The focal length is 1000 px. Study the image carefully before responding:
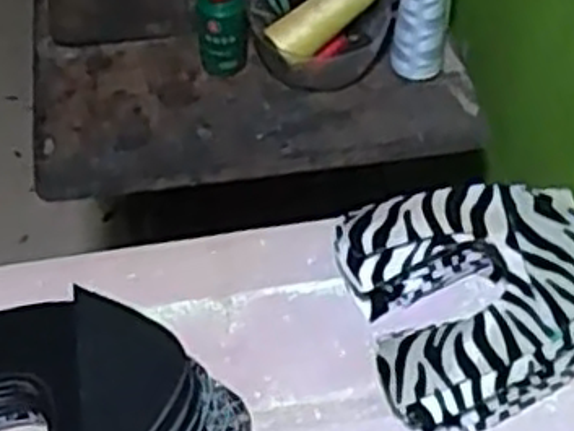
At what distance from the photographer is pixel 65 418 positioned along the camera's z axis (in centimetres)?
66.5

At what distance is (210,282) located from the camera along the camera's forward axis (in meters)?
0.749

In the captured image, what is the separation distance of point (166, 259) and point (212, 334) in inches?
2.80

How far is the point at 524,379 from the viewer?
0.662 m

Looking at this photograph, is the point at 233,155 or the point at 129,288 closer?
the point at 129,288

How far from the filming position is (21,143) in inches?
76.56

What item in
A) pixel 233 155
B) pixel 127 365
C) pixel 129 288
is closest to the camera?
pixel 127 365

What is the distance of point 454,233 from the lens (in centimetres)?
70.7

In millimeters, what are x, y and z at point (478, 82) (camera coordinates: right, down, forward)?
(190, -133, 989)

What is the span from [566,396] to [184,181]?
1.161 ft

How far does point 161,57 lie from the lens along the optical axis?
91.3cm

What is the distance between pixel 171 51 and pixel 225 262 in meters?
0.253

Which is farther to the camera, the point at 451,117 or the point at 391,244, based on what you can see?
the point at 451,117

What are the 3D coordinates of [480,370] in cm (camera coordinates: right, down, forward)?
(12.5, 9.9, 65.9)

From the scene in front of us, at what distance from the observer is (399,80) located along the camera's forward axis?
91.5 cm

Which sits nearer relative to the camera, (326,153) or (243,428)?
(243,428)

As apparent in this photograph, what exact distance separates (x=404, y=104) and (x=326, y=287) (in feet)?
0.751

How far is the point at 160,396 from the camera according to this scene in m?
0.653

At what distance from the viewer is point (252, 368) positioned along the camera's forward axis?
718 millimetres

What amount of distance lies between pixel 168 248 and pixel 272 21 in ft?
0.818

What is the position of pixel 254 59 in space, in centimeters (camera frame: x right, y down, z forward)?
(-3.2, -15.0, 95.0)

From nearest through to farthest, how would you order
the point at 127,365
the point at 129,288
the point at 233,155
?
the point at 127,365
the point at 129,288
the point at 233,155

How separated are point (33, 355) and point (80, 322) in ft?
0.125
